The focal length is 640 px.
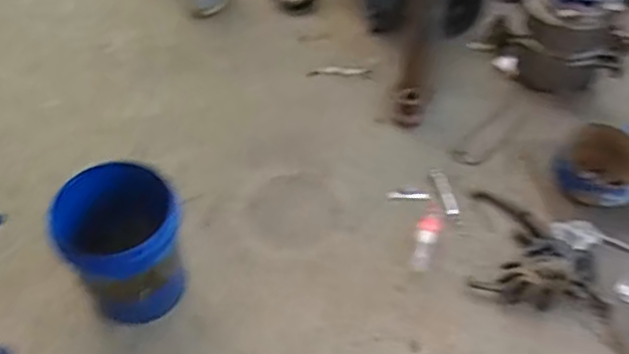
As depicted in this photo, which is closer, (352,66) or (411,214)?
(411,214)

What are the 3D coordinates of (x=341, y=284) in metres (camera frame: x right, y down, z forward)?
(0.071, 0.286, 1.723)

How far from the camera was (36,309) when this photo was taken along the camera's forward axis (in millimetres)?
1605

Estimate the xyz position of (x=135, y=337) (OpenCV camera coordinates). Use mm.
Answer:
(-443, 396, 1593)

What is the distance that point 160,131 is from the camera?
6.811 ft

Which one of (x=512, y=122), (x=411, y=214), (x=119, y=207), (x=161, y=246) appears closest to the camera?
(x=161, y=246)

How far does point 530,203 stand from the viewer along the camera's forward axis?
1.85 meters

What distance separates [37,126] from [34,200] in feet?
1.09

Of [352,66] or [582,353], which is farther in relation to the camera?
[352,66]

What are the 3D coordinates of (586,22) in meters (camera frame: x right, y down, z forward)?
(0.835, -0.474, 1.981)

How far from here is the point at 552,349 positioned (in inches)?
64.20

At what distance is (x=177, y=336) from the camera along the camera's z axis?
5.262 ft

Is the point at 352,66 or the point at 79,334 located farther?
the point at 352,66

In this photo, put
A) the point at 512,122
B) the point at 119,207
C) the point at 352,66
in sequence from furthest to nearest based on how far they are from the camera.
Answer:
1. the point at 352,66
2. the point at 512,122
3. the point at 119,207

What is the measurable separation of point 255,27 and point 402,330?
135.6cm

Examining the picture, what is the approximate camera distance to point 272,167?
1.96 m

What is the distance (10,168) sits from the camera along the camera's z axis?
2.03 metres

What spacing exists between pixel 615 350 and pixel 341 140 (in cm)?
96.6

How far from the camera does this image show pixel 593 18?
6.488 ft

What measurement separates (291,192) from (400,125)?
17.68 inches

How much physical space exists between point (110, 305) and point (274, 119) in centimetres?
82.0

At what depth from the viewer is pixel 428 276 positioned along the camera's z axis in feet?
5.67

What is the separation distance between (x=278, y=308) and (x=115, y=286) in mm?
413
